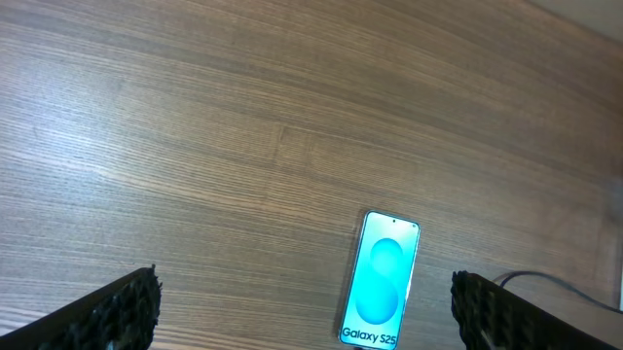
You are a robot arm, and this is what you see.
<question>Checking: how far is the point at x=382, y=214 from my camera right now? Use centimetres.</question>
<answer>36.3</answer>
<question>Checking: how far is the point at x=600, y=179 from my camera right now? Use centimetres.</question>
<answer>46.8</answer>
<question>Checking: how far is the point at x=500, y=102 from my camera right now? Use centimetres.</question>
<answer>43.3</answer>
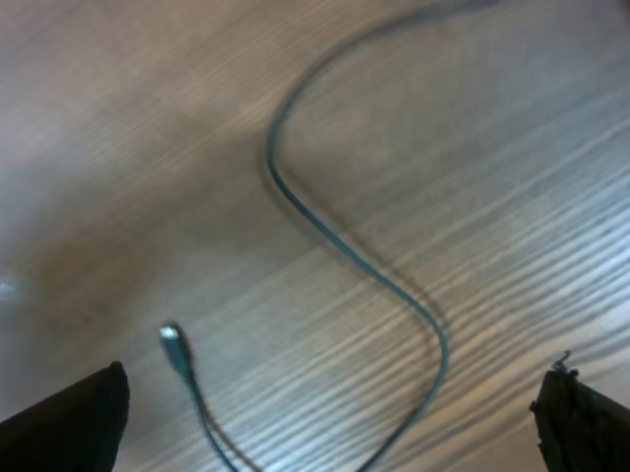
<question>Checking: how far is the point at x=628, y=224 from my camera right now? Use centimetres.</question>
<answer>26.2</answer>
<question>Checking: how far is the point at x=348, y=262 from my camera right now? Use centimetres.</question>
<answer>27.0</answer>
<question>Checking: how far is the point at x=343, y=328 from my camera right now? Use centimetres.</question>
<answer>27.7</answer>
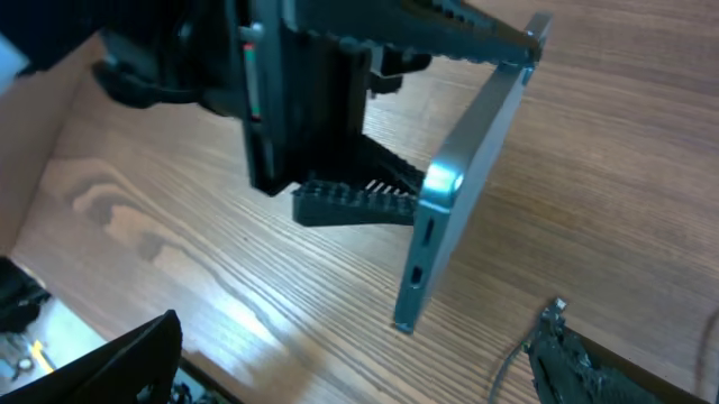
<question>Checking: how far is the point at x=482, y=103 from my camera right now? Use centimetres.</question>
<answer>9.6</answer>
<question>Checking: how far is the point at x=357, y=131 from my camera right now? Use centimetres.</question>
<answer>20.4</answer>
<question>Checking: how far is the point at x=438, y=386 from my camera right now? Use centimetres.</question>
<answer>37.6</answer>
